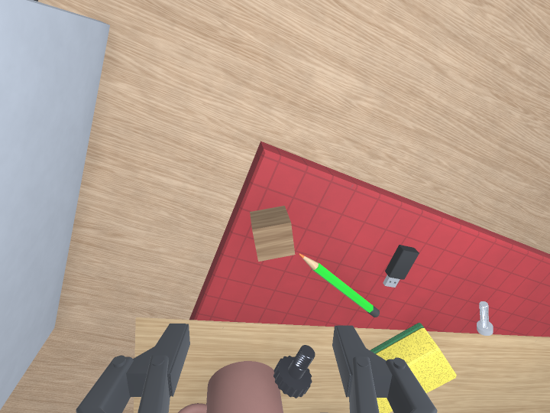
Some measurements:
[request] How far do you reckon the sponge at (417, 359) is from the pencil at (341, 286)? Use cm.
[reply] Looks like 11.3 centimetres.
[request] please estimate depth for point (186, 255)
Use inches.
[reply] About 37.5 inches.
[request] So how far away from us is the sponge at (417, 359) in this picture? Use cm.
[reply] Looks like 30.0 centimetres.
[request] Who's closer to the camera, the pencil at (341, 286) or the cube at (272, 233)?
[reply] That's the cube.
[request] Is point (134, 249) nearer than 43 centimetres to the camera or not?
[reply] no
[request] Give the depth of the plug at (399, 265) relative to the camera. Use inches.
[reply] Around 10.9 inches.
